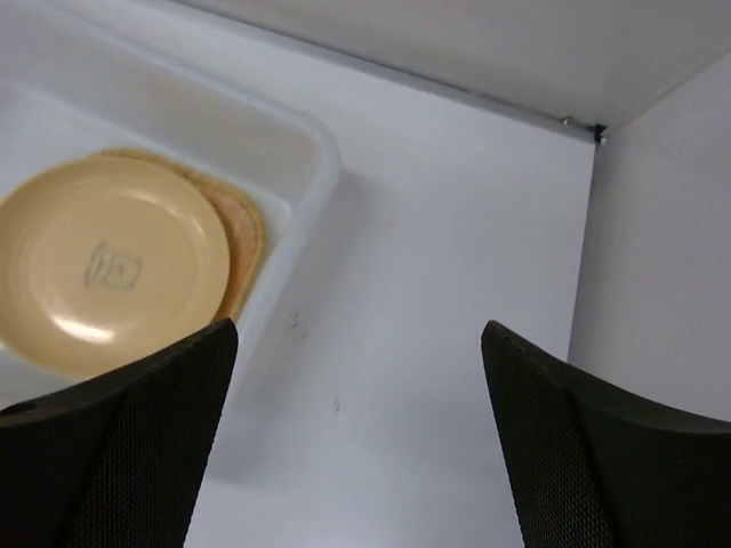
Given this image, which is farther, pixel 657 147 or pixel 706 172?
pixel 657 147

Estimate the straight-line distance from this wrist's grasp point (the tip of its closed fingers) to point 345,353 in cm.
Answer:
30.1

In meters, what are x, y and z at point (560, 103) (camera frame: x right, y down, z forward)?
(0.217, -0.197, 0.523)

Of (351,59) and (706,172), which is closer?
(706,172)

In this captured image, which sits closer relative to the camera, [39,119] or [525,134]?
[39,119]

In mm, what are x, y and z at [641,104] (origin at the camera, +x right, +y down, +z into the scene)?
(295, -185, 492)

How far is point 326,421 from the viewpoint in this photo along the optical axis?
429mm

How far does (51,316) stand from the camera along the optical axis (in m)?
0.381

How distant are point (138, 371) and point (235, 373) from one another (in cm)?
31.2

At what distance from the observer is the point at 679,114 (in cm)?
44.8

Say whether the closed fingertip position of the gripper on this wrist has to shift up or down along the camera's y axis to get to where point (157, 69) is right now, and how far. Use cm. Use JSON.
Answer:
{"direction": "up", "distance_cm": 17.1}

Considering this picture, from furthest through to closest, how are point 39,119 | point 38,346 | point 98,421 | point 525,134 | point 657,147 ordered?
1. point 525,134
2. point 657,147
3. point 39,119
4. point 38,346
5. point 98,421

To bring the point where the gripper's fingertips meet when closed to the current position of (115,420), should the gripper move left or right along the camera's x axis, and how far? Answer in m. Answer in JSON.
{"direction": "left", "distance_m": 0.041}

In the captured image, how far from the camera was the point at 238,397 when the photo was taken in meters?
0.419

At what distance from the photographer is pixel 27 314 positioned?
380 millimetres

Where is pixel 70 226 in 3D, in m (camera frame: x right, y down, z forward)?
(-0.266, -0.039, 0.386)

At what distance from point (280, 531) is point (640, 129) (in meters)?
0.565

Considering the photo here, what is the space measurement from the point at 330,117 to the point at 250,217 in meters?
0.152

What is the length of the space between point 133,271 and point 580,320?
0.456m

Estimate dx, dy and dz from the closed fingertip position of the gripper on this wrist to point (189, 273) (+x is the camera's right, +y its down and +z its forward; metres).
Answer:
(-0.162, -0.017, 0.254)

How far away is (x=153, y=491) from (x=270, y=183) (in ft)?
1.233

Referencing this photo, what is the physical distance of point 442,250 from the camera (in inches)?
18.92

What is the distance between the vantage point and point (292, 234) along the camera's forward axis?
0.410 metres

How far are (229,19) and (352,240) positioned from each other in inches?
10.96

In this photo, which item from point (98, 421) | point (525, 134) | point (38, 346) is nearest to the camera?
point (98, 421)

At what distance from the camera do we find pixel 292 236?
0.410 meters

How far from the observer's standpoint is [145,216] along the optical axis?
400 mm
